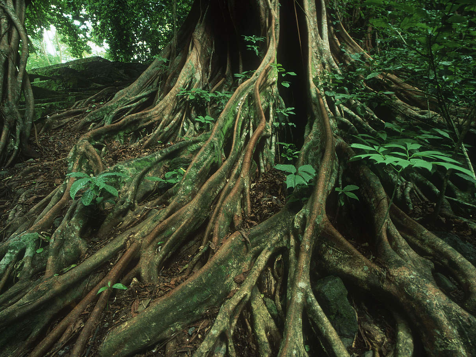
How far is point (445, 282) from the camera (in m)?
1.646
